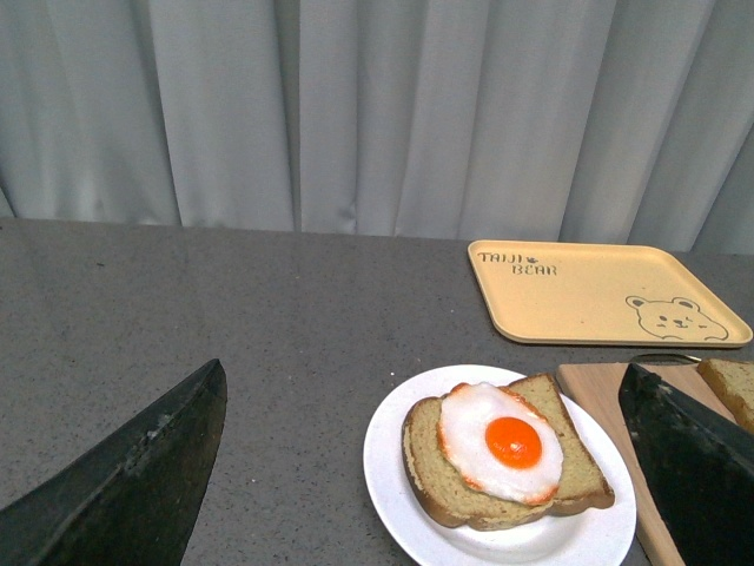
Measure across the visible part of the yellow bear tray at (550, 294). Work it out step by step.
Real size ≈ 31.7 cm
Edge pixels: (482, 290), (716, 297)
Apparent size = √((716 − 482)² + (297 − 290)²) = 234 px
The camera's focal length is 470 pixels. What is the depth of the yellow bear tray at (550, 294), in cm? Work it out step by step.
Depth = focal length × real size / apparent size = 470 × 31.7 / 234 = 63.7 cm
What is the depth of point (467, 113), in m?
0.621
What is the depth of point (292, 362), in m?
0.481
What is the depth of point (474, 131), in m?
0.642
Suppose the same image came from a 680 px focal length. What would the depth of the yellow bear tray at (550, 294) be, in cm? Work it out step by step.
Depth = focal length × real size / apparent size = 680 × 31.7 / 234 = 92.1 cm
